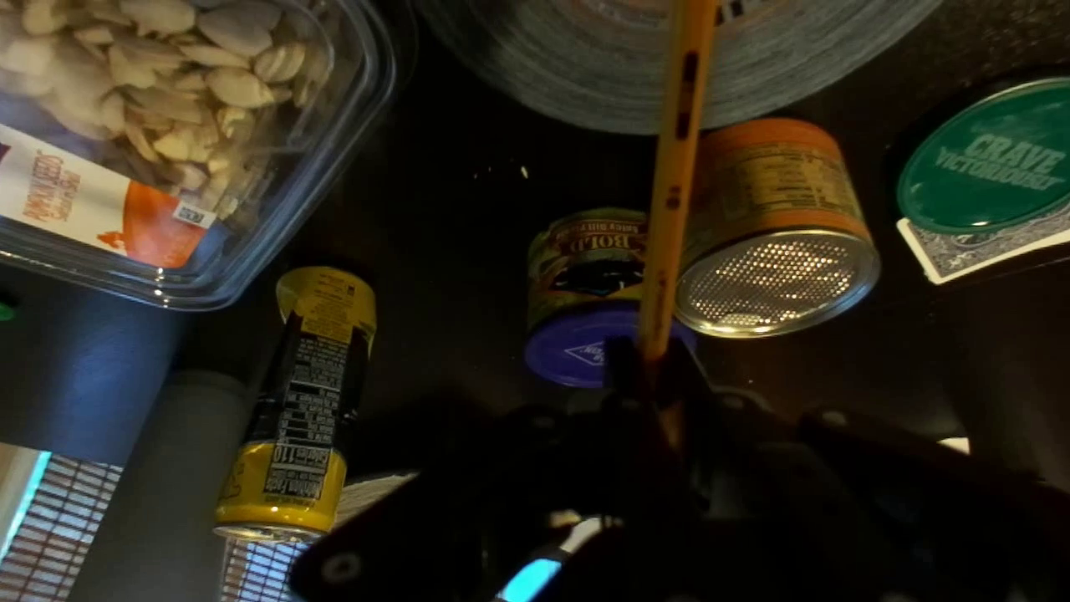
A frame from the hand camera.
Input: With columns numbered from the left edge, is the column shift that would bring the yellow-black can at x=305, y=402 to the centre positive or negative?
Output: Positive
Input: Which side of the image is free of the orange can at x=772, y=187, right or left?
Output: Left
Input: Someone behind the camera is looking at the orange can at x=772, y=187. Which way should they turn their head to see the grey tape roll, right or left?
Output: Left
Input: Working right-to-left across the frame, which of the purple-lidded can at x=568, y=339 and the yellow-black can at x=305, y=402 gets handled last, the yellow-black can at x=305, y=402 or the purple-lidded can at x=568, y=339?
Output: The yellow-black can
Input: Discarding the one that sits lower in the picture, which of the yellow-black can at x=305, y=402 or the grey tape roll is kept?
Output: The grey tape roll
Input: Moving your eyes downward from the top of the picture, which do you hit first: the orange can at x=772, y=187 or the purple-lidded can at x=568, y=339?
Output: The orange can
